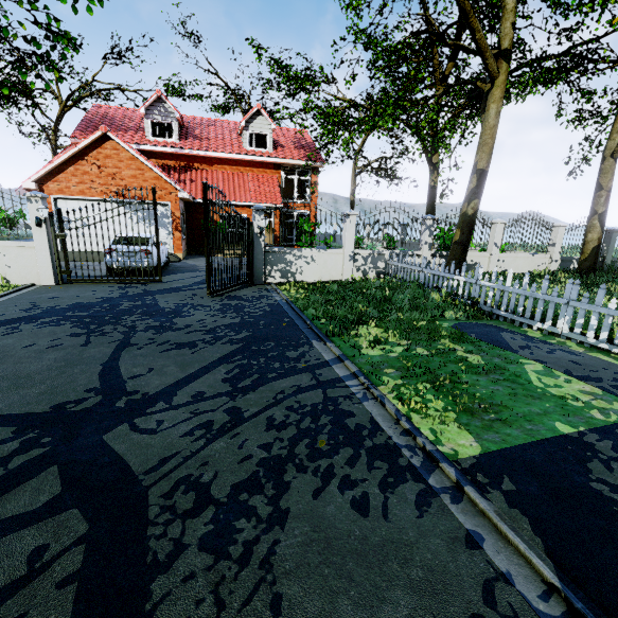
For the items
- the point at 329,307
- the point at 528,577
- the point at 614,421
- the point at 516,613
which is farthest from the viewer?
the point at 329,307

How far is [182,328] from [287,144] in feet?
73.9

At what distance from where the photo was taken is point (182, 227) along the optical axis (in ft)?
64.3

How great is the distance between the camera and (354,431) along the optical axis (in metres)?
3.43

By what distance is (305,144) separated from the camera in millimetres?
25872

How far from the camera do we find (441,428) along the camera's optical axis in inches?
139

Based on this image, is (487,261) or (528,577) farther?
(487,261)

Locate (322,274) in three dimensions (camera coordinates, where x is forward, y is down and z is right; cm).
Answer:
(1260, -127, 52)

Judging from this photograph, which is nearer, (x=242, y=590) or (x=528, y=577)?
(x=242, y=590)

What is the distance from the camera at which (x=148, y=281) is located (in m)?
11.0

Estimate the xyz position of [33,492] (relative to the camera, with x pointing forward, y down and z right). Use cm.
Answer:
(251, 137, -204)

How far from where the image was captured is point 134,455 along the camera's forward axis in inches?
116

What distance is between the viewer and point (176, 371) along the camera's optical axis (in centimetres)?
466

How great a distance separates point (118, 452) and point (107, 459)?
11cm

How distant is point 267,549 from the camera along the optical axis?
6.95 ft

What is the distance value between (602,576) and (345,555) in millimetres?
1577

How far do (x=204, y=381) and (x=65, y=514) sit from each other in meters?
2.16

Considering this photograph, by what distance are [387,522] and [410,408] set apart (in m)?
1.72

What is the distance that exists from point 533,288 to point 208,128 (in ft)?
81.5

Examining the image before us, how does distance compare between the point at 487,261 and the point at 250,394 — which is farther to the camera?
the point at 487,261

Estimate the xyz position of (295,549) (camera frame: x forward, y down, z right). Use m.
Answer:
(2.12, 1.54, -0.09)

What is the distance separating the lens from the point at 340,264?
1270 cm

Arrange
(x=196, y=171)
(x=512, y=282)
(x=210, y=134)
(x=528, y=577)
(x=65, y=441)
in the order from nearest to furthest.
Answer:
(x=528, y=577) < (x=65, y=441) < (x=512, y=282) < (x=196, y=171) < (x=210, y=134)
